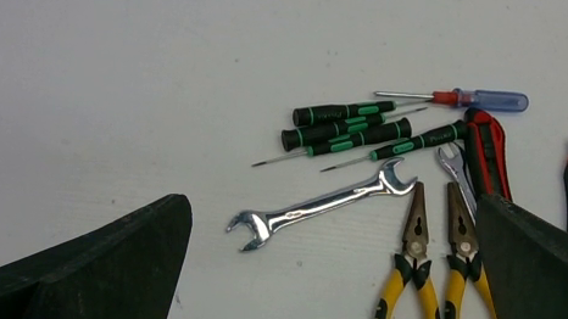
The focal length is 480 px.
how far forward along the gripper's pointing direction is the blue-and-red screwdriver near (x=475, y=100) relative to the finger tips
(A) 2.7 centimeters
(B) 12.0 centimeters
(C) 25.2 centimeters
(D) 5.8 centimeters
-> C
How far forward until the jaws are level with the silver wrench near (x=324, y=206)?
(A) 9.4 centimeters
(B) 29.5 centimeters
(C) 20.2 centimeters
(D) 13.8 centimeters
-> D
Measure the sideways offset of the blue-and-red screwdriver near (x=475, y=100) from the jaws.
(A) 12.9 centimeters left
(B) 12.9 centimeters right
-> B
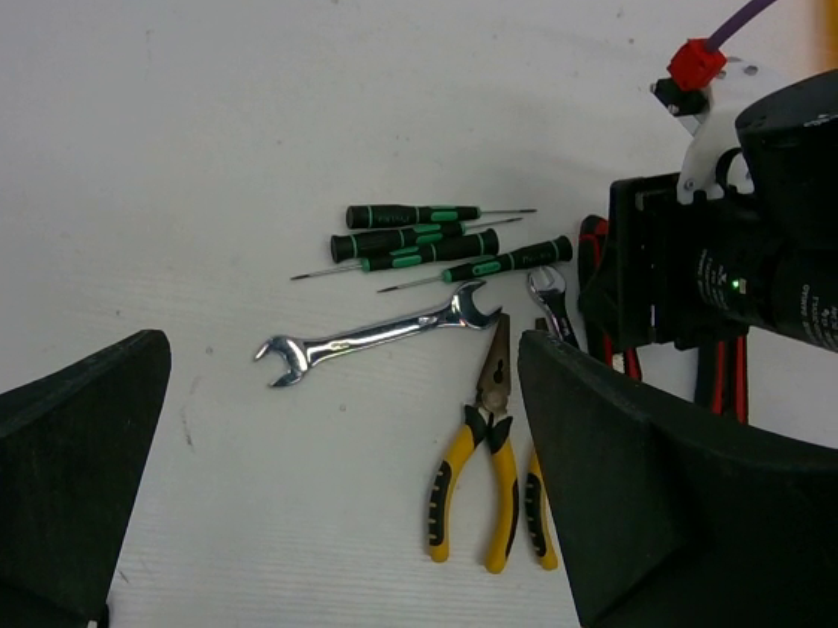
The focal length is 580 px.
how far forward along the gripper's pointing direction is the wrench relative to the finger tips
(A) 28.9 centimeters
(B) 2.7 centimeters
(C) 13.2 centimeters
(D) 6.0 centimeters
-> C
Measure the sideways offset of the wrench from the jaws.
-> 0.9 centimeters right
